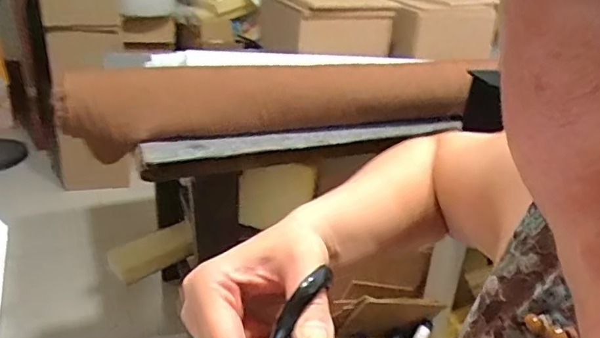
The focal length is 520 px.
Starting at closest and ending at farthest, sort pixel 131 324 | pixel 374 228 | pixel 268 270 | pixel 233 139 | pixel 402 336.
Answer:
pixel 268 270
pixel 374 228
pixel 233 139
pixel 402 336
pixel 131 324

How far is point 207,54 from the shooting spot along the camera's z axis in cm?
132.6

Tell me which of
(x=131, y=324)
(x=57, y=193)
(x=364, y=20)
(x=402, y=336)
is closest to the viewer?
(x=402, y=336)

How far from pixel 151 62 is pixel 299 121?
456 millimetres

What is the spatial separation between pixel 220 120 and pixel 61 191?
150.9 cm

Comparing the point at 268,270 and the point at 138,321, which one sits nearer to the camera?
the point at 268,270

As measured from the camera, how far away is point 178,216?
1.69 meters

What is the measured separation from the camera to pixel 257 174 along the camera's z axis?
1146mm

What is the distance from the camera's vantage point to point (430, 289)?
1.22m

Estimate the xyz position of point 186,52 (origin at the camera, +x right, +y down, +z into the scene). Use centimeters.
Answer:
(-28.8, -29.5, 133.3)

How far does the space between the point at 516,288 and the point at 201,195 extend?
0.94 m

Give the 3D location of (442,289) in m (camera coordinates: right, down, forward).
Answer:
(0.334, 0.282, 1.231)

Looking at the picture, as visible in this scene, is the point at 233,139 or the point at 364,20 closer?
the point at 233,139

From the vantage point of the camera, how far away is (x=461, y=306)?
51.70 inches

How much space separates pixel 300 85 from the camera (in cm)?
100.5

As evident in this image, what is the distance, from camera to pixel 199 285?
283mm

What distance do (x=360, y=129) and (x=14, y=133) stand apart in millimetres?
2181

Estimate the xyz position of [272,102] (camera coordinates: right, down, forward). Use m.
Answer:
(-0.054, -0.129, 1.021)

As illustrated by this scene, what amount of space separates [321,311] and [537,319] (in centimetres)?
9.5

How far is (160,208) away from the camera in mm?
1653

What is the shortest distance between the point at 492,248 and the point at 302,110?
2.346ft

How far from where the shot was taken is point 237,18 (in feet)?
7.90

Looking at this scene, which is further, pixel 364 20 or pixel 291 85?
pixel 364 20
